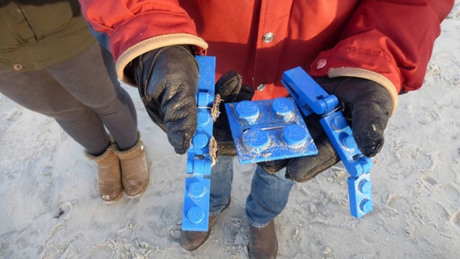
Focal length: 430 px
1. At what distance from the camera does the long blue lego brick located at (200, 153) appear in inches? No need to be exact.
The depth of the long blue lego brick located at (200, 153) is 28in.
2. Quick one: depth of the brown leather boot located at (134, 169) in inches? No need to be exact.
In camera coordinates, the brown leather boot located at (134, 169) has a depth of 49in.
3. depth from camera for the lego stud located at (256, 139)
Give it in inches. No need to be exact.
In camera coordinates, the lego stud located at (256, 139) has a depth of 28in.
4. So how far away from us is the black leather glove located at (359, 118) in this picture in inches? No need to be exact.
The black leather glove located at (359, 118) lies at roughly 27in from the camera.
